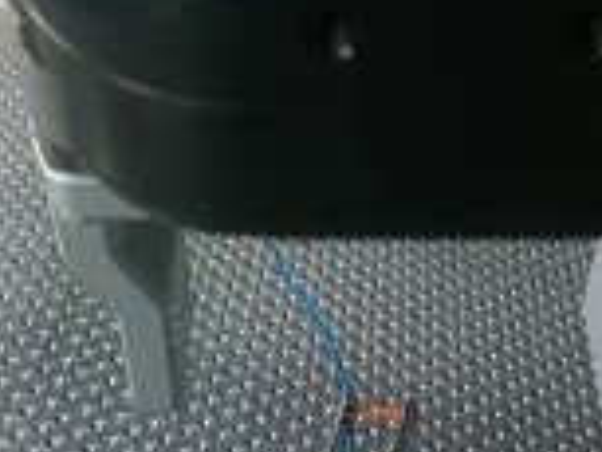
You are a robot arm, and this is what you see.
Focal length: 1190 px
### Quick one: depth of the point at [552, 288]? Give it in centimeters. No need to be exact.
The depth is 88 cm.

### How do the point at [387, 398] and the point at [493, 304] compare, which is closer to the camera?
Should be the point at [387, 398].

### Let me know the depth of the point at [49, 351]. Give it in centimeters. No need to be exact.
Roughly 72 cm.

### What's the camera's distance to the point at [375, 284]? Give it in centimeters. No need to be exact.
84 cm from the camera.

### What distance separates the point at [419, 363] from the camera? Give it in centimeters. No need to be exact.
About 78 cm.

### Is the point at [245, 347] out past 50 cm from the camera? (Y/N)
Y

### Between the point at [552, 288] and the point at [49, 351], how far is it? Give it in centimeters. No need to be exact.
Somewhere around 38 cm.

